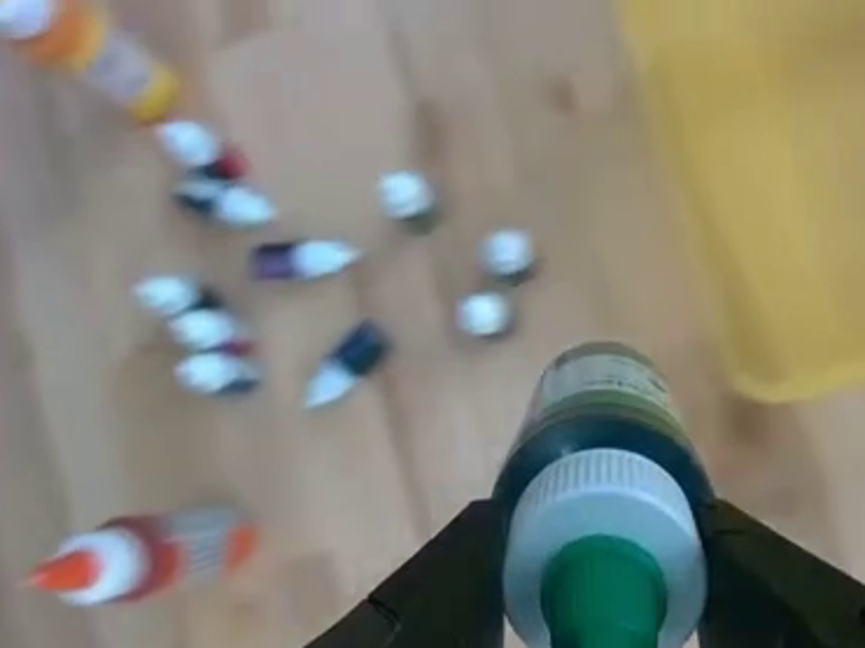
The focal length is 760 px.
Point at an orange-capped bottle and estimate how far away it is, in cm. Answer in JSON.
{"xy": [148, 555], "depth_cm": 30.2}
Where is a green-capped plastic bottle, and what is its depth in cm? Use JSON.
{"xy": [602, 486], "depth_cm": 9.3}
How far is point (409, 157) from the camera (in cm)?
37.5
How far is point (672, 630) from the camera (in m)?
0.094
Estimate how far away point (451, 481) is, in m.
0.366
